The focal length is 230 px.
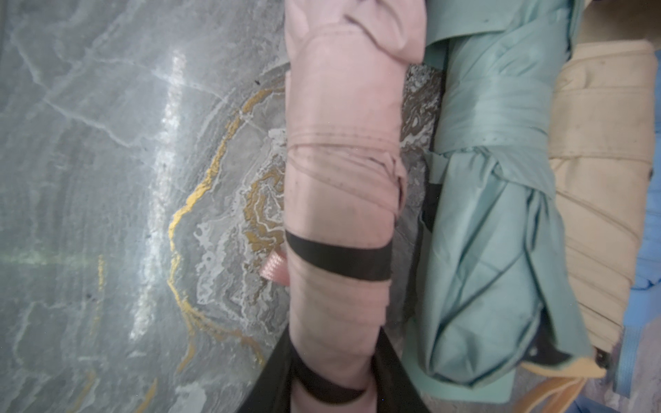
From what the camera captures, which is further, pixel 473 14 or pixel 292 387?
pixel 473 14

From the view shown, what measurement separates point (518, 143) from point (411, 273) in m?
0.07

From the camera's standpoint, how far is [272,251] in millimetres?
107

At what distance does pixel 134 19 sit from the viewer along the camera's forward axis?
8.8 cm

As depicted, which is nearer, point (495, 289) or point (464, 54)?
point (495, 289)

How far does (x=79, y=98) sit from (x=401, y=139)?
136mm

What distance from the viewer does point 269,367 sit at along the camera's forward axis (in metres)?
0.07

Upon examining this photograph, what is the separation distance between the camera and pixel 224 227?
3.99 inches

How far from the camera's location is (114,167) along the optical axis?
9.0cm

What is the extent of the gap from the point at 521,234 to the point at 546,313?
0.081 ft

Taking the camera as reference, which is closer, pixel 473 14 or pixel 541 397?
pixel 473 14

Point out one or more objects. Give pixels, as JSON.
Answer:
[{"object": "pink umbrella", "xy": [340, 179]}]

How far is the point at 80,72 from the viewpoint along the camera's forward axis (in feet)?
0.28

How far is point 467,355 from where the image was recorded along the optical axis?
0.08m

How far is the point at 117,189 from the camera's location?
90mm

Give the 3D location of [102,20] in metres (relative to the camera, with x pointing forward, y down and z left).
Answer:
(0.086, -0.063, 0.085)

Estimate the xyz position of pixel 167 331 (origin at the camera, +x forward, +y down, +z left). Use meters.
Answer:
(0.098, 0.051, 0.069)
